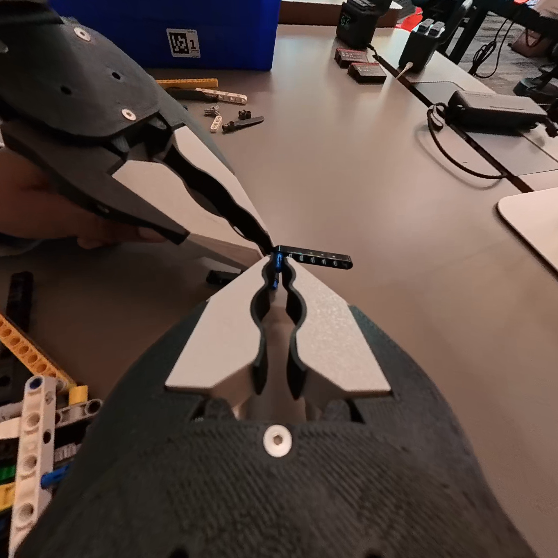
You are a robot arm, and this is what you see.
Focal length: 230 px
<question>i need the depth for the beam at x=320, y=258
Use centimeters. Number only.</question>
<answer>16.1</answer>
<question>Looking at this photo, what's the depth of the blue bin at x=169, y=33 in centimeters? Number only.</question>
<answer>32.1</answer>
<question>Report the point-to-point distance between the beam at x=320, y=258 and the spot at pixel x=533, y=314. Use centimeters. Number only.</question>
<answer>19.8</answer>
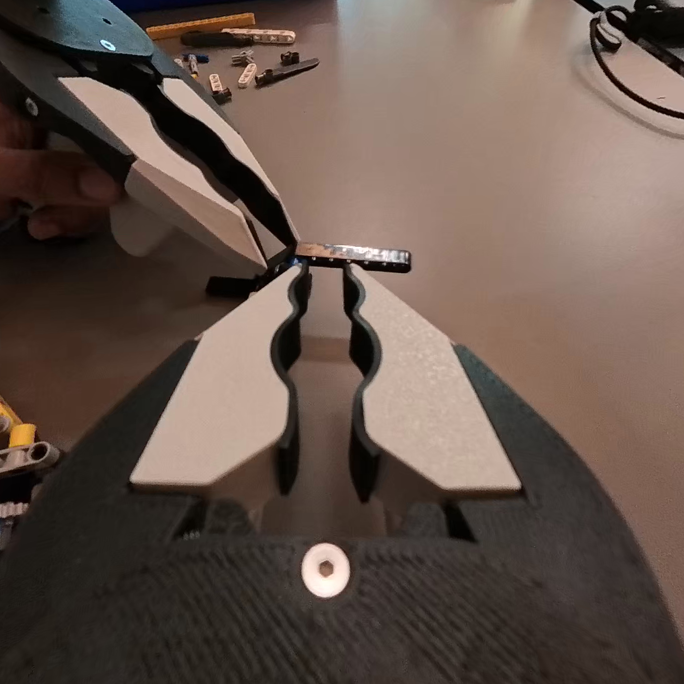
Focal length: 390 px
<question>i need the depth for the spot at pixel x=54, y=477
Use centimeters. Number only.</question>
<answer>6.6</answer>
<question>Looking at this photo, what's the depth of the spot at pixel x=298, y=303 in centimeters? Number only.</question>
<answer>12.0</answer>
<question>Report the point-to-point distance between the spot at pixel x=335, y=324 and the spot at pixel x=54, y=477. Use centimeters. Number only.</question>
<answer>14.3</answer>
